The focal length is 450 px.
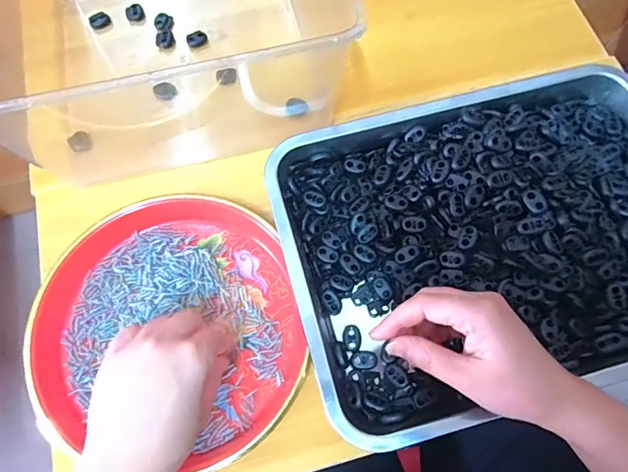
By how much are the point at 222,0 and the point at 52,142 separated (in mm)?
284

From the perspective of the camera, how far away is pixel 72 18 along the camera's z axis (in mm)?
551

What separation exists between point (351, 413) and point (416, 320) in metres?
0.096

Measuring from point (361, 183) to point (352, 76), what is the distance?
0.445 feet

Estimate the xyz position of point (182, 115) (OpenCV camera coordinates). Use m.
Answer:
(-0.137, -0.126, 0.479)

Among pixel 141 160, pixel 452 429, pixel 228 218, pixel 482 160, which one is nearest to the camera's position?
pixel 452 429

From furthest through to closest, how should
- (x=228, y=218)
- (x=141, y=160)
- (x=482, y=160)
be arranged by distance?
(x=141, y=160) > (x=228, y=218) > (x=482, y=160)

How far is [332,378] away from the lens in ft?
1.093

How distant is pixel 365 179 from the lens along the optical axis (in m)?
0.418

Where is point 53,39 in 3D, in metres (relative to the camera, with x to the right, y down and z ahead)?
(-0.301, -0.226, 0.535)

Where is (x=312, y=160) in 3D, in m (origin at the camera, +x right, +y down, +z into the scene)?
(-0.001, -0.069, 0.419)

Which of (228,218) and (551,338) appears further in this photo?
(228,218)

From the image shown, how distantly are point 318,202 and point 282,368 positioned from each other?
14.7 cm

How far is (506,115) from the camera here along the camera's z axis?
1.382ft

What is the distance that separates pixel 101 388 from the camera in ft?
0.939

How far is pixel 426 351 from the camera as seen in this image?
11.41 inches

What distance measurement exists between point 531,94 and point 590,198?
0.396ft

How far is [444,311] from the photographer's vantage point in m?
0.285

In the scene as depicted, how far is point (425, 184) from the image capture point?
39.7cm

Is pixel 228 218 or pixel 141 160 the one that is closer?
pixel 228 218

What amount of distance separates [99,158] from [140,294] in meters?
0.162

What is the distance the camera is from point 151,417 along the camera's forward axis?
262mm

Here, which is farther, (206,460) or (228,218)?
(228,218)
